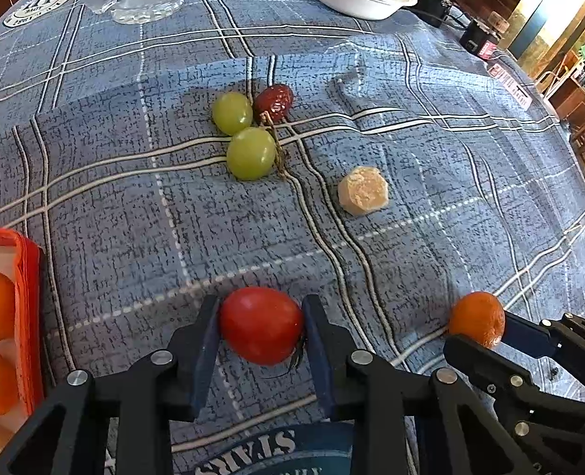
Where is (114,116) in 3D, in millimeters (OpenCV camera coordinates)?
(-107, -74, 140)

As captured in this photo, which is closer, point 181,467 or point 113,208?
point 181,467

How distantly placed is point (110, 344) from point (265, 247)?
0.089m

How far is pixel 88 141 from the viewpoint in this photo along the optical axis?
5.37 inches

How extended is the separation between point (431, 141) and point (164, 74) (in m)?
0.190

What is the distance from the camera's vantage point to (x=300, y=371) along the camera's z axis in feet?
0.406

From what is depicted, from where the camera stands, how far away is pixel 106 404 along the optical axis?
59 millimetres

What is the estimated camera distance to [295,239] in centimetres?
14.5

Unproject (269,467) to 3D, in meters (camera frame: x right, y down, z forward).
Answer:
(-0.007, 0.109, 0.104)

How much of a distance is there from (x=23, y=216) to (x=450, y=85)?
387mm

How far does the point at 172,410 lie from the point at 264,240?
0.302ft

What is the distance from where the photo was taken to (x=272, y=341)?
10.4cm

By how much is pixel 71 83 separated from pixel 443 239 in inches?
11.45

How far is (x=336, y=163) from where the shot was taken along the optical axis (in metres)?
0.166

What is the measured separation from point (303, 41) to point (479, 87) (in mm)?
229

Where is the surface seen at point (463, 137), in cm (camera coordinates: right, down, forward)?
(15.8, -8.8, 21.8)

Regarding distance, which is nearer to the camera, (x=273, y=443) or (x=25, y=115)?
(x=273, y=443)

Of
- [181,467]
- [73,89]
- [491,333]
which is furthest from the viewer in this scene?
[73,89]

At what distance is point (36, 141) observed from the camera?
0.118 meters

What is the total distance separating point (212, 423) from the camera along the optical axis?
10.6cm

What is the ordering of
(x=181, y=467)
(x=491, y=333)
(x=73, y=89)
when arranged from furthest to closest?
(x=73, y=89) → (x=491, y=333) → (x=181, y=467)

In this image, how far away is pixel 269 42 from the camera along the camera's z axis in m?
0.204

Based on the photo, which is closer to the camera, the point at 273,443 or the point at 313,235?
the point at 273,443
